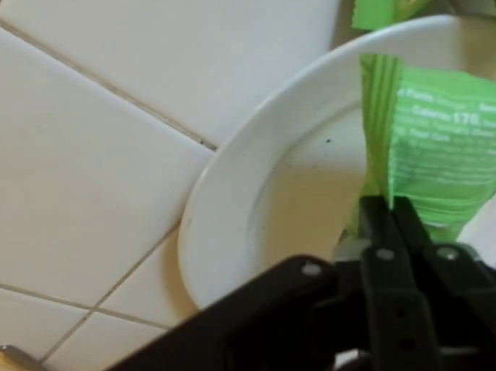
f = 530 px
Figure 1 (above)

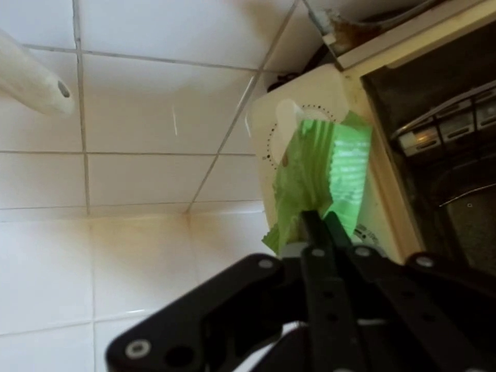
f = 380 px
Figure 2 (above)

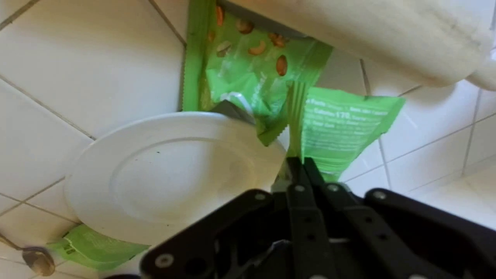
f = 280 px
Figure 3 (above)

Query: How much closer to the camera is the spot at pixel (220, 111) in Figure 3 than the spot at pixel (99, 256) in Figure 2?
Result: 205mm
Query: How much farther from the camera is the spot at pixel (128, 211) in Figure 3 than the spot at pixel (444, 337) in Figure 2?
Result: 218mm
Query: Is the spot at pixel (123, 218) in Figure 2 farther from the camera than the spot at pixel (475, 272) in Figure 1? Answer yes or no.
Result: Yes
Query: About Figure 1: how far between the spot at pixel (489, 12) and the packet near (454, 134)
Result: About 73mm
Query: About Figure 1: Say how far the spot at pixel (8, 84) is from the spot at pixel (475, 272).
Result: About 157mm
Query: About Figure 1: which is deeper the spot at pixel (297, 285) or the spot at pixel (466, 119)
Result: The spot at pixel (466, 119)
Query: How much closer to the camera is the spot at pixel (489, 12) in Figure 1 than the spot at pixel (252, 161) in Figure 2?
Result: 192mm
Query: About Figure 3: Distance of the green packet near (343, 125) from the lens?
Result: About 152mm
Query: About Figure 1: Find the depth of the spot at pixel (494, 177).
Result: About 161mm
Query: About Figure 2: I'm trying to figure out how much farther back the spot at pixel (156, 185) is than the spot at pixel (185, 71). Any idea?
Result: About 150mm
